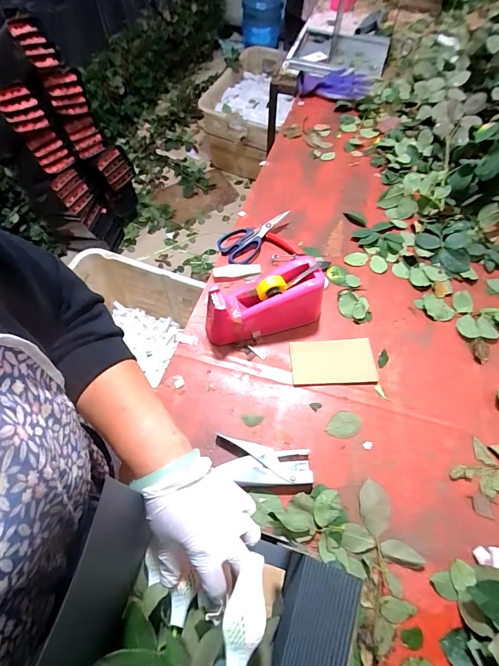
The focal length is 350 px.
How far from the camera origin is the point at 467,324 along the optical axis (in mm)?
621

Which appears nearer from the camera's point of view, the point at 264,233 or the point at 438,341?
the point at 438,341

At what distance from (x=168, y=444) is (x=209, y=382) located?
0.25 meters

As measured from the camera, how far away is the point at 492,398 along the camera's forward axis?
0.56 meters

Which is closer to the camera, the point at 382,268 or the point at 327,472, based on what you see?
the point at 327,472

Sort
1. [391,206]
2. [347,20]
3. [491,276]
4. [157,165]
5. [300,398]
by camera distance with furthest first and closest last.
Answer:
[157,165] > [347,20] > [391,206] > [491,276] > [300,398]

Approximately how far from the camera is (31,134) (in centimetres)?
129.4

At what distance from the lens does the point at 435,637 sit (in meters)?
0.42

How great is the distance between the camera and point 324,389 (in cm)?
57.7

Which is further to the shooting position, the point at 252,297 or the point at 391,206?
the point at 391,206

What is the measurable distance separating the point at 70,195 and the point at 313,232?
1150mm

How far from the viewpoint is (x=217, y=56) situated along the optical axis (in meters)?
1.67

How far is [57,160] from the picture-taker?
4.425 feet

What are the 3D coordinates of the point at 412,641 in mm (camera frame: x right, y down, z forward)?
(197, 372, 423)

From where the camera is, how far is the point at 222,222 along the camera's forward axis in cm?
171.0

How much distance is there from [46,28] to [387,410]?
7.271 ft

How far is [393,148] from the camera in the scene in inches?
33.51

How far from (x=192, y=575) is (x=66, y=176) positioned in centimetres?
150.8

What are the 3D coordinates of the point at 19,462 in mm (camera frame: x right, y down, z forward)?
(-143, 80, 218)

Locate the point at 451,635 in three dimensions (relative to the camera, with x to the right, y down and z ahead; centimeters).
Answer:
(24.5, 36.8, 42.7)

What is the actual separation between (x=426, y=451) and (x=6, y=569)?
0.52m

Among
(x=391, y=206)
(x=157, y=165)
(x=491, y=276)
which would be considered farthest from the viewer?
(x=157, y=165)

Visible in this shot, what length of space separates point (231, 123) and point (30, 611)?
1.98 metres
